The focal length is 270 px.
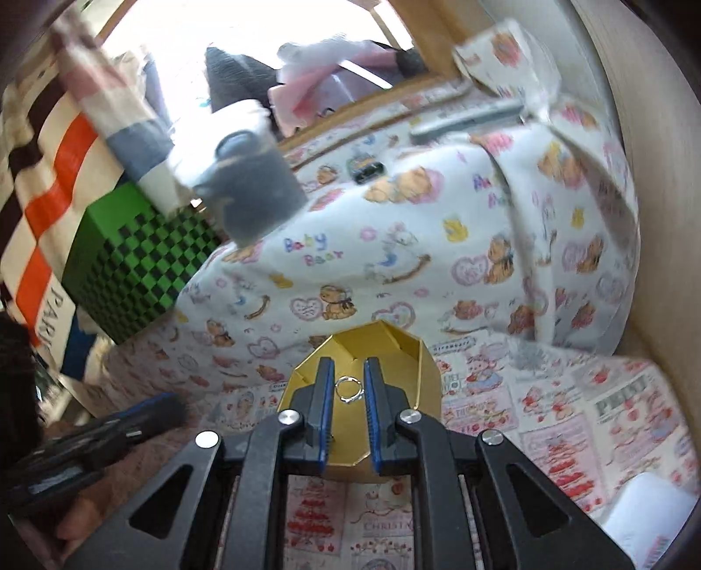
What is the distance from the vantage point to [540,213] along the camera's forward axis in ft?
0.439

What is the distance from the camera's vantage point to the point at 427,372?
16.3 cm

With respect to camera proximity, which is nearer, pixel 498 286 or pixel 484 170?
pixel 484 170

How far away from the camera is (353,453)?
17.3 cm

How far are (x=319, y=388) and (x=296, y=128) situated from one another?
329 mm

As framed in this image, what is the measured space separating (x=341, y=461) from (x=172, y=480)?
0.501 ft

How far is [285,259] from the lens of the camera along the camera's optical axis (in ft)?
0.608

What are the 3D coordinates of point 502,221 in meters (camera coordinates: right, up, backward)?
(0.105, 0.051, -0.156)

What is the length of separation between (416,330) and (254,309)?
0.142 meters

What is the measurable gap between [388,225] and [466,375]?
0.417 ft

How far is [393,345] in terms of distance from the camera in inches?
9.03

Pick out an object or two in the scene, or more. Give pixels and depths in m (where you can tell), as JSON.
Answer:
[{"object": "grey cup", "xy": [252, 188], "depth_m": 0.182}, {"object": "thin silver ring", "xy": [349, 390]}, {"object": "green checkered board", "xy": [132, 263], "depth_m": 0.183}, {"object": "teddy-bear cloth", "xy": [394, 272], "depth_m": 0.184}, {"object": "open box", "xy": [426, 377], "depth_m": 0.158}]

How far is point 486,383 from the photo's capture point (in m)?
0.172

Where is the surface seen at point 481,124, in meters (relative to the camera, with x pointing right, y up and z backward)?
(0.095, 0.122, -0.146)

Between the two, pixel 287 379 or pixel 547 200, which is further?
pixel 287 379

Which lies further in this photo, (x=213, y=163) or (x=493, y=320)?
(x=493, y=320)

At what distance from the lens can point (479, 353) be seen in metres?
0.197

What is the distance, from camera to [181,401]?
0.126 m
